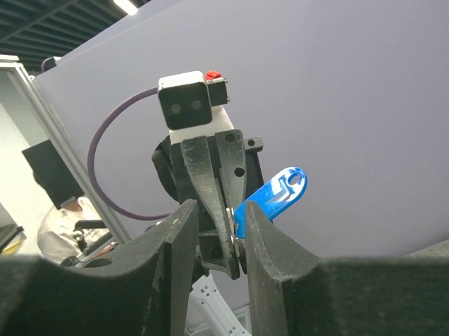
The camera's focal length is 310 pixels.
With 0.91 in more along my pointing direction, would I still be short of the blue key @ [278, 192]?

no

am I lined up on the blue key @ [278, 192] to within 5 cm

yes

